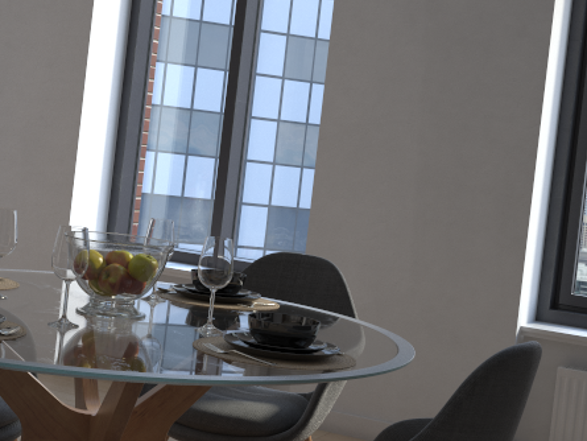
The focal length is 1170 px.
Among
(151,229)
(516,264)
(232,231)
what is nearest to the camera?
(151,229)

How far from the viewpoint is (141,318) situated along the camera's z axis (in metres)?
2.83

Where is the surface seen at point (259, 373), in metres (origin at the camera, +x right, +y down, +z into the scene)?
(-0.07, 0.30, 2.31)

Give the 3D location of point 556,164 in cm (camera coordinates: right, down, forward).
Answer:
(117, -25, 521)

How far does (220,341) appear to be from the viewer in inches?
103

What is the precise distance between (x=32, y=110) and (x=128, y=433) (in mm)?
3392

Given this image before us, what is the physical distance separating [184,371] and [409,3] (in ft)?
10.6

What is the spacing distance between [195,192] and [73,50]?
37.7 inches

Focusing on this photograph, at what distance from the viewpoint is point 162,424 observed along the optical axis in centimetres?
292

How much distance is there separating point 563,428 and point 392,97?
158cm

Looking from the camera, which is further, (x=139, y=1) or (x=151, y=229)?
(x=139, y=1)

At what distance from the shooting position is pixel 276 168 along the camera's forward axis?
591cm

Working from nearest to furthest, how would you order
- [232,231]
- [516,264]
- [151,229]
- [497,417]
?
1. [497,417]
2. [151,229]
3. [516,264]
4. [232,231]

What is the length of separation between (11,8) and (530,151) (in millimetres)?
2818

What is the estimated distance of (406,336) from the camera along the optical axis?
16.9 feet

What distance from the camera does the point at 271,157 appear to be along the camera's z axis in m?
5.92

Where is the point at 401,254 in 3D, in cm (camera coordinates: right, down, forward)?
(47, 15, 515)

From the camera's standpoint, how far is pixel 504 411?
2.26m

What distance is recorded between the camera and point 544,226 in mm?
5184

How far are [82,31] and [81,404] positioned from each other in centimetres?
324

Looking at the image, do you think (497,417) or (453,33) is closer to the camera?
(497,417)

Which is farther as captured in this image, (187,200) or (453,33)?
(187,200)

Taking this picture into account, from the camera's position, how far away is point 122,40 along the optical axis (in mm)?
6081
